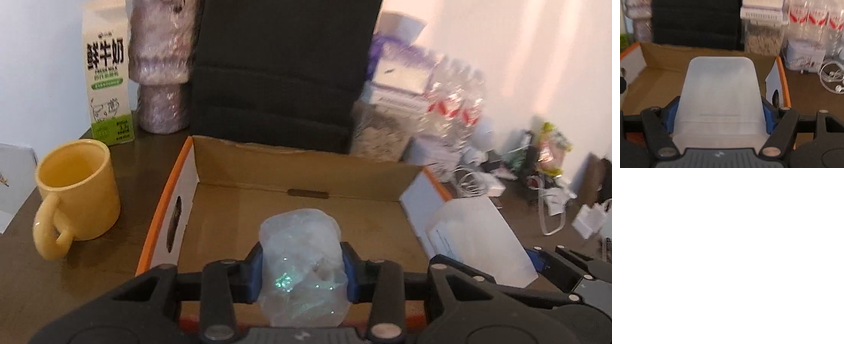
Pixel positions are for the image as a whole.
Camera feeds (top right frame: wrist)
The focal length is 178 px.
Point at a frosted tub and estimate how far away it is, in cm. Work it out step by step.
Position in the image: (719, 95)
Edges: (678, 105), (762, 104)
Size in pixels = √((762 − 678)² + (105 − 104)²) = 84 px
Actual size ≈ 5.5 cm
Distance from the camera = focal length × actual size / size in pixels = 178 × 5.5 / 84 = 11.7 cm
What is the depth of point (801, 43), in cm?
45.0
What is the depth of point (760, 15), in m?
0.389
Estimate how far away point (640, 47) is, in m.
0.411
